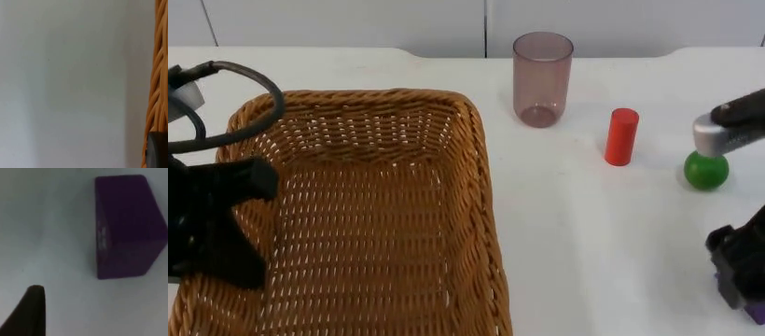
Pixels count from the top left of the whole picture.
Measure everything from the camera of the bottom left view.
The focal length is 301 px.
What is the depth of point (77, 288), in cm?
17.2
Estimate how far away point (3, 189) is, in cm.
15.8
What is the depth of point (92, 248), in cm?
17.0
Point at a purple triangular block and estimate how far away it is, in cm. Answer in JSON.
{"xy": [128, 228], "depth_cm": 14.1}
